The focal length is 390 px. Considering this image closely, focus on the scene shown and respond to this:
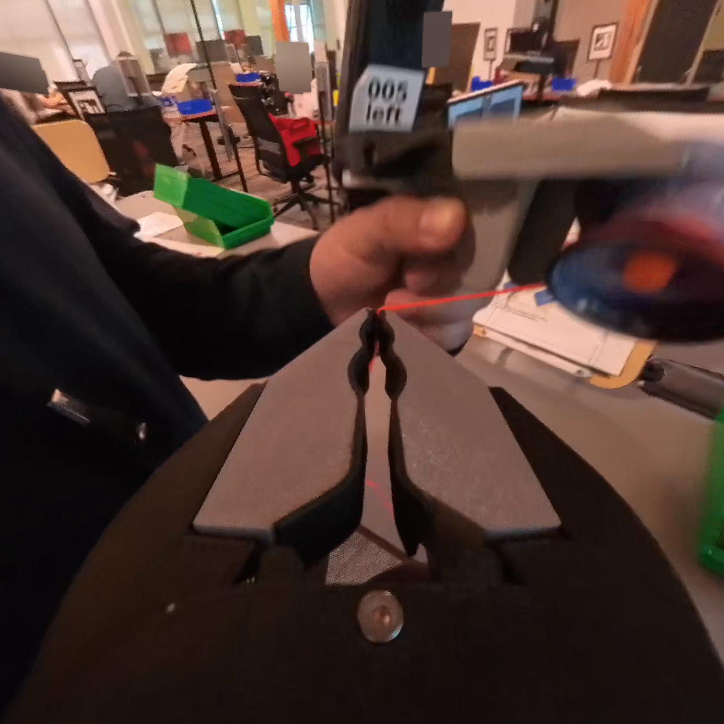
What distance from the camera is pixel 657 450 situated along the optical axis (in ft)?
1.949

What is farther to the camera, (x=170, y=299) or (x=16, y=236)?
(x=170, y=299)

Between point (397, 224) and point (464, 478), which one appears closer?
point (464, 478)

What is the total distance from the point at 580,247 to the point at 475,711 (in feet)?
0.361

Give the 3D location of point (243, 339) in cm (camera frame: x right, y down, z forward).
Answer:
(-8.2, -1.7, 27.8)

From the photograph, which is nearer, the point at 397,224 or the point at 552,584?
the point at 552,584

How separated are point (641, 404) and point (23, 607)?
80.2 cm

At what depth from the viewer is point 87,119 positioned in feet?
7.934

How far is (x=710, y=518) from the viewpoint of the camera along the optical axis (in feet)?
1.508

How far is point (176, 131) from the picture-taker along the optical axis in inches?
190.42

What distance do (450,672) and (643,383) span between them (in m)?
0.820

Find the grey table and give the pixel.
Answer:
(566, 438)

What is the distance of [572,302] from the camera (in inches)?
5.17

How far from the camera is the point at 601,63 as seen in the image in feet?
13.185

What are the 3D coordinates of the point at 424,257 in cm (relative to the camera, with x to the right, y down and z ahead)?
(2.9, -4.8, 17.3)

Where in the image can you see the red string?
[456,298]

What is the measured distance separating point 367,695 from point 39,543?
0.187 metres

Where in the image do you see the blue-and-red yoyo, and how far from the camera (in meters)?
(666, 258), 0.100 meters

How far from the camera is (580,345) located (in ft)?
2.189

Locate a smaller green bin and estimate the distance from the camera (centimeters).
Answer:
(216, 208), 119.7 centimeters

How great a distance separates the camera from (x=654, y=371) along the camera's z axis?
0.698 m
